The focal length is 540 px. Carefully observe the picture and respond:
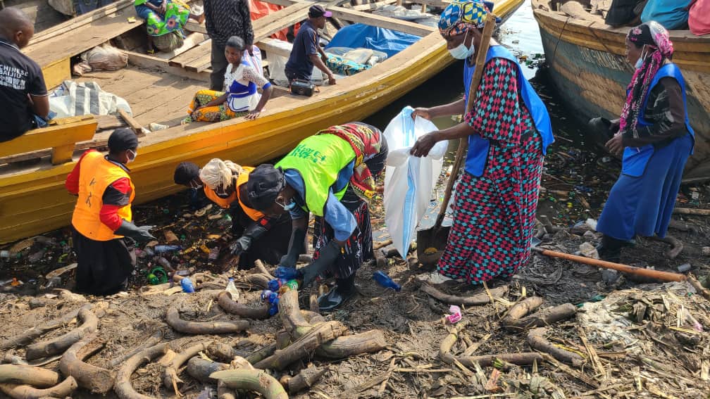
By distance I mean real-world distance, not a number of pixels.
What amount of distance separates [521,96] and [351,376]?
193 centimetres

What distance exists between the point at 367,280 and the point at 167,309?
151 centimetres

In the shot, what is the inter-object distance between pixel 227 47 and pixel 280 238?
216cm

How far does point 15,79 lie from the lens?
4203 mm

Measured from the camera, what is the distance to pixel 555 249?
14.9 ft

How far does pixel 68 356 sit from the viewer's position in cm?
299

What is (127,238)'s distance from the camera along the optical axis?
14.9 feet

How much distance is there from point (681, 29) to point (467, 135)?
12.6 ft

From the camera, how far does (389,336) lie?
333cm

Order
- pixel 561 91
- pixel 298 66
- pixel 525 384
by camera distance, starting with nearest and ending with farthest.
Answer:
1. pixel 525 384
2. pixel 298 66
3. pixel 561 91

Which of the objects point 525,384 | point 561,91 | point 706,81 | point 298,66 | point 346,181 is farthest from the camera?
point 561,91

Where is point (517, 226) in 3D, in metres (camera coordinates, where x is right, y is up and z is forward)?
(1.11, -0.19, 3.70)

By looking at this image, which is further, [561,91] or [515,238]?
[561,91]

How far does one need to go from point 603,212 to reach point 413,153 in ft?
5.82

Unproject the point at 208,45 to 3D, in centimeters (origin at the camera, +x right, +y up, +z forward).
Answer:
(-208, 219, 769)

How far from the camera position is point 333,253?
3.39m

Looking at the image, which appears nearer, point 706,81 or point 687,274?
point 687,274

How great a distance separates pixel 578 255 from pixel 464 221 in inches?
48.9

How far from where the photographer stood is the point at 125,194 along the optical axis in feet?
13.3

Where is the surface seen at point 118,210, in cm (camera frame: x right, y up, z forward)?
(-179, -9, 411)

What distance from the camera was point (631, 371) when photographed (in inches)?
110

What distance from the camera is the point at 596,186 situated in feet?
21.8

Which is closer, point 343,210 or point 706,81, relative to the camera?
point 343,210
